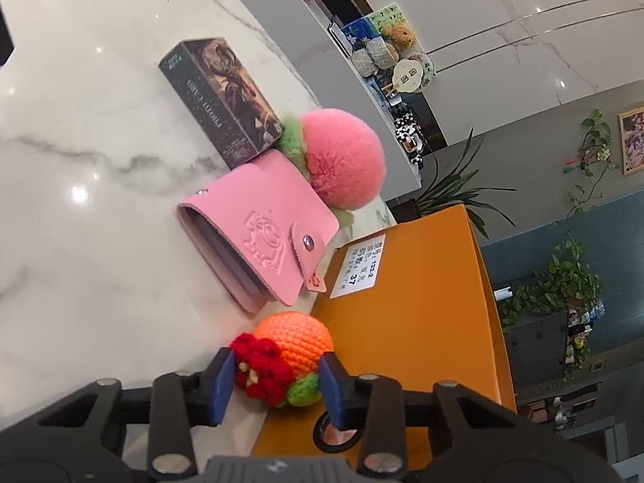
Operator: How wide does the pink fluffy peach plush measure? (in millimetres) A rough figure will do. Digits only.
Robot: 81
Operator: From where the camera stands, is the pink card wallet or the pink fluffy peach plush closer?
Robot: pink card wallet
